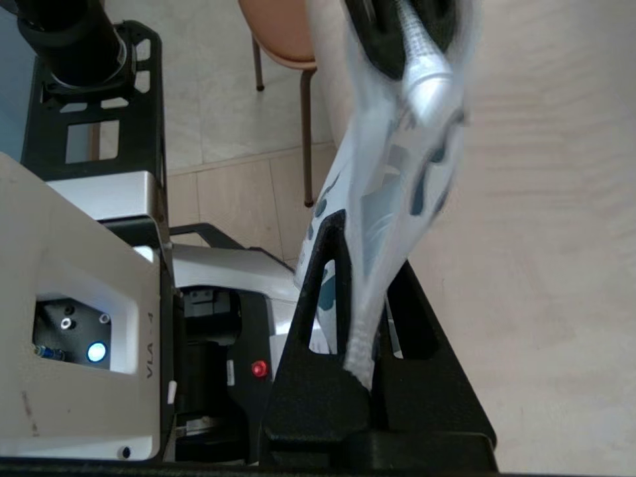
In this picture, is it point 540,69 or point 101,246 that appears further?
point 101,246

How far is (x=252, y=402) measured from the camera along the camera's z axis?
2.329 feet

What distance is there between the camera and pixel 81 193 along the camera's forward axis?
0.447m

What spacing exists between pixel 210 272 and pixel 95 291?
1.564 feet

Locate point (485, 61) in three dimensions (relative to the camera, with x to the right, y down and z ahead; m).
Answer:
(0.115, -0.122, 0.291)

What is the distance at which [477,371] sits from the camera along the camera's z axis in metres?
0.222

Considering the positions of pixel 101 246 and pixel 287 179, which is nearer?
pixel 101 246

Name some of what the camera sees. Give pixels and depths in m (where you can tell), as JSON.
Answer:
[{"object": "printed bag", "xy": [395, 185]}, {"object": "wooden seat", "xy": [280, 31], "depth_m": 0.739}]

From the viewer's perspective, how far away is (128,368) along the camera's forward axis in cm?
35.4

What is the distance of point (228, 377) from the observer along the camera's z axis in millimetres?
730

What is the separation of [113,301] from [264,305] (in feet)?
1.417

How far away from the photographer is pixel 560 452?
0.205 meters

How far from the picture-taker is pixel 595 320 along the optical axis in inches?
8.93

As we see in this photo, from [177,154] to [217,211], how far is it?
9.09 inches

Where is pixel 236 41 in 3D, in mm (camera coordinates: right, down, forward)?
(-262, -631, 1356)

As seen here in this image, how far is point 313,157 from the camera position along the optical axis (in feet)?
3.776

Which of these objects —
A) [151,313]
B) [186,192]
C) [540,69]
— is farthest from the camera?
[186,192]

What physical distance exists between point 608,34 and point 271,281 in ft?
1.978
